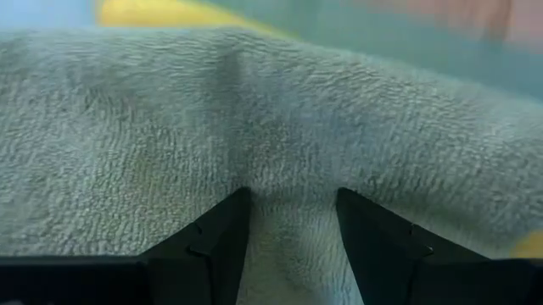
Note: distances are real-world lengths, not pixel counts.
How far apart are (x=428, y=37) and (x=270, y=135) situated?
101 mm

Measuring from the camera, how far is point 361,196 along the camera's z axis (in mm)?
100

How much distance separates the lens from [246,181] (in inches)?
4.03

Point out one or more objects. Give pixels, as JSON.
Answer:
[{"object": "pale green towel", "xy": [255, 111]}]

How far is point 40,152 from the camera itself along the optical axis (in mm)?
100

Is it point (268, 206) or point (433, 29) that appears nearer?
point (268, 206)

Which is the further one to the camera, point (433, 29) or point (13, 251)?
point (433, 29)

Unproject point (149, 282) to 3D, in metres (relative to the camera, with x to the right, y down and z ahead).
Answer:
(-0.016, 0.016, 0.035)

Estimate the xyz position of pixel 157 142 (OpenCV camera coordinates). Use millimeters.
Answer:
(-43, -4, 102)

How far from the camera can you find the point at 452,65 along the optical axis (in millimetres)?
134

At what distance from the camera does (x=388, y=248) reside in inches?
2.75

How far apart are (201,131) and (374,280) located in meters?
0.074

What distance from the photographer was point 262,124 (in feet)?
0.335

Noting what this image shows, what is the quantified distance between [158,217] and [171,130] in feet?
0.105

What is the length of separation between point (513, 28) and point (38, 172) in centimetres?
22.4

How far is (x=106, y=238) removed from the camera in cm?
9.9

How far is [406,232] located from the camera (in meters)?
0.070
